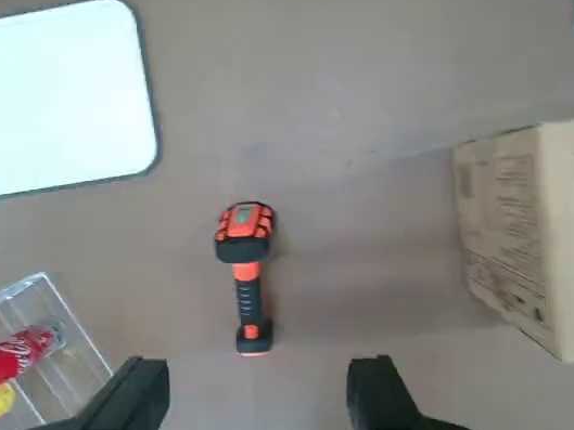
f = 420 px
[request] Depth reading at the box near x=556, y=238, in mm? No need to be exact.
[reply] 338
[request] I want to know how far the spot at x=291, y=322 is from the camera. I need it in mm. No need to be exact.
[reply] 599
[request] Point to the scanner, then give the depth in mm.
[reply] x=244, y=273, 516 millimeters
